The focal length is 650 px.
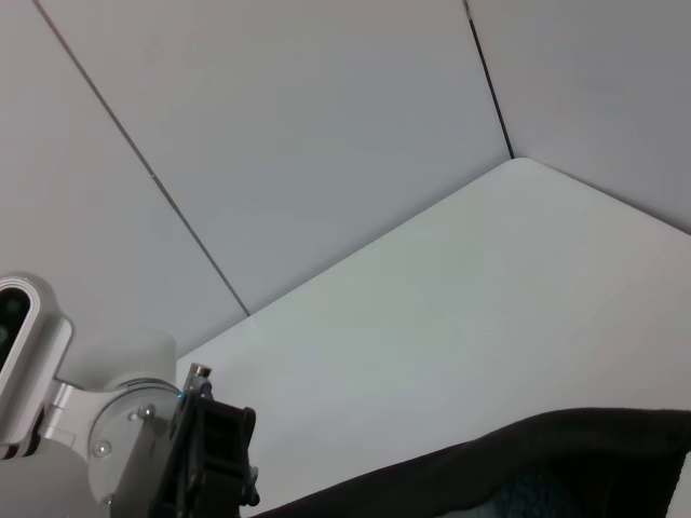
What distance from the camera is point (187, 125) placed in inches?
27.64

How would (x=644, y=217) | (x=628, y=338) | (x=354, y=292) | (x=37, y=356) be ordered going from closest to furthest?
(x=37, y=356) → (x=628, y=338) → (x=644, y=217) → (x=354, y=292)

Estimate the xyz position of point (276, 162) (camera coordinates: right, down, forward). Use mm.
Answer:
(-88, -113, 754)

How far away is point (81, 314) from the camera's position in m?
0.748

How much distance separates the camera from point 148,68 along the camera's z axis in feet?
2.179

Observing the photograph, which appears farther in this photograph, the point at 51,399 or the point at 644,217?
the point at 644,217

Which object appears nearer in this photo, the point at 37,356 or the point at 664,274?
the point at 37,356

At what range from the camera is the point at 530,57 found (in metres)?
0.700

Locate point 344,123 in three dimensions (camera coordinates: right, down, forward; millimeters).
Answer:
(-9, -160, 762)

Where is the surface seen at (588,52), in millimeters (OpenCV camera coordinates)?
(218, -192, 608)

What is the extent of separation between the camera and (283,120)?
73.5 cm

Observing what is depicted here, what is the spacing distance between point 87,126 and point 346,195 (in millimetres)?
298

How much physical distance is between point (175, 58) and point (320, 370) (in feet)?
1.154

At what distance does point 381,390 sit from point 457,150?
352 millimetres

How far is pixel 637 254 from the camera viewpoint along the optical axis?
62.4 centimetres

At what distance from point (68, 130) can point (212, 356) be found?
0.964 ft

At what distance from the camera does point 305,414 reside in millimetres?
636

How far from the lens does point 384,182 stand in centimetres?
81.3

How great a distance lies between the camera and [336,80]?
2.416 ft

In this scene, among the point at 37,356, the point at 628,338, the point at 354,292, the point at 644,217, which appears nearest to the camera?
the point at 37,356

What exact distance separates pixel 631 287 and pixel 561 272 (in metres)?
0.070

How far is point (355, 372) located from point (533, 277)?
0.663 ft
